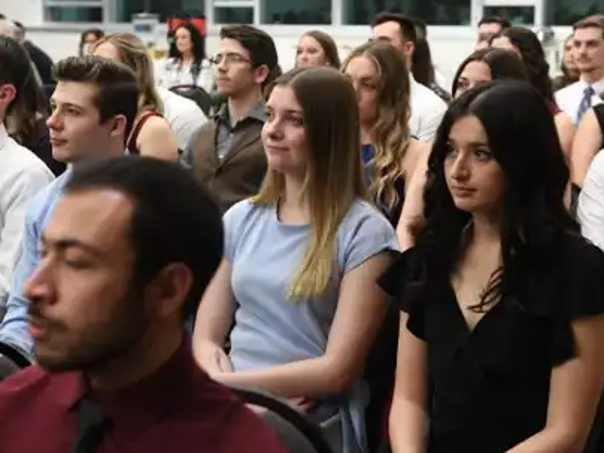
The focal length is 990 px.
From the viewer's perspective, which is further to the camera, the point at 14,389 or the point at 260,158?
the point at 260,158

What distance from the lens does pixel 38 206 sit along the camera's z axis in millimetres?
2568

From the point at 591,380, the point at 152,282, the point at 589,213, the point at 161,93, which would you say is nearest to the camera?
the point at 152,282

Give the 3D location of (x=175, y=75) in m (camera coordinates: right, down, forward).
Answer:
(-0.94, -1.12, 7.24)

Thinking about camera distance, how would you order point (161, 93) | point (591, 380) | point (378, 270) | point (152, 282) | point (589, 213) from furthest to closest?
point (161, 93) > point (589, 213) > point (378, 270) > point (591, 380) > point (152, 282)

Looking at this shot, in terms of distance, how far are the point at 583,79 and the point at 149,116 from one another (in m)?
2.63

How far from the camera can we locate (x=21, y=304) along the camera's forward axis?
7.94ft

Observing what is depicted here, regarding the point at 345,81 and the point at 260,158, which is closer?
the point at 345,81

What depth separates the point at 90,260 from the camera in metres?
1.14

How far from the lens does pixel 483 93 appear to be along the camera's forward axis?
6.66 feet

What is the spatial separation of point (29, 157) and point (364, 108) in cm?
123

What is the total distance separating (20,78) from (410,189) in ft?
4.15

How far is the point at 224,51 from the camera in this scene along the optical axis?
13.1 ft

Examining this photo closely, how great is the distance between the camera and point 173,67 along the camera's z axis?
7.32 metres

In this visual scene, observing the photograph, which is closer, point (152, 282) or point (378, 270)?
point (152, 282)

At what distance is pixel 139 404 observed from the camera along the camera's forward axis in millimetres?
1145

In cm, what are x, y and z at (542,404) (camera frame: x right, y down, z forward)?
(48, 36, 201)

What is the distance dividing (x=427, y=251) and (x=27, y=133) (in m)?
1.64

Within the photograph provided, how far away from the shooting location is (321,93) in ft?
7.82

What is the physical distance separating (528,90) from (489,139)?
133 mm

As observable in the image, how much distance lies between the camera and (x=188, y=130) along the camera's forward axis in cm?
451

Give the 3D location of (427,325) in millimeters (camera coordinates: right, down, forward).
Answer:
(266, 210, 2113)

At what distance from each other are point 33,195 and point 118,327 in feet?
5.71
